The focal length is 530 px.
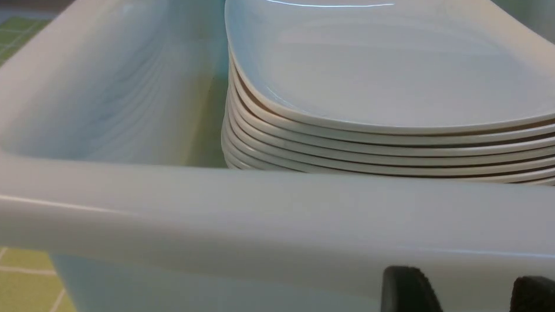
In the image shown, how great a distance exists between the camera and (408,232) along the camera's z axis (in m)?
0.127

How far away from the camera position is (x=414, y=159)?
0.297 metres

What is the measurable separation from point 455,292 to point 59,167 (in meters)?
0.112

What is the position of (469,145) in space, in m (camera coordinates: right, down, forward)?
(0.107, -0.006, 0.295)

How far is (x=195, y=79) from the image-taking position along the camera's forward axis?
0.417 metres

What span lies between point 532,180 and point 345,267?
216mm

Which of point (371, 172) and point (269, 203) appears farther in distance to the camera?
point (371, 172)

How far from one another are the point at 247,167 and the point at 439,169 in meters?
0.112

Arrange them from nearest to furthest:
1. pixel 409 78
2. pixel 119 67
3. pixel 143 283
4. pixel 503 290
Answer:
1. pixel 503 290
2. pixel 143 283
3. pixel 119 67
4. pixel 409 78

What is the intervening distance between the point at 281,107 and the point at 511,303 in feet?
0.621

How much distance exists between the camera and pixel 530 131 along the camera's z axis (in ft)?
0.964

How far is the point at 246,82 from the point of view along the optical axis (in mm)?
307

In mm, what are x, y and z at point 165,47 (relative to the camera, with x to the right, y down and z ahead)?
(-71, -68, 334)

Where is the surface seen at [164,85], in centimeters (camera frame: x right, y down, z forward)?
(-7.1, -4.4, 33.4)

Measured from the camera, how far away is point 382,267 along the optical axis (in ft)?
0.409

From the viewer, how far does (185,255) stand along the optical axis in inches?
5.32

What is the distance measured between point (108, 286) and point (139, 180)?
5.5cm

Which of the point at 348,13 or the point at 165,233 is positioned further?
the point at 348,13

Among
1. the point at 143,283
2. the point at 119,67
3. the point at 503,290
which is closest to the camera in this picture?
the point at 503,290

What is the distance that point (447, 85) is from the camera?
0.350m

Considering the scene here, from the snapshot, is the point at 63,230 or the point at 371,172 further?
the point at 371,172

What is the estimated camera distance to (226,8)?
0.404 m

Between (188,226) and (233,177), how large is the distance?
0.066 feet
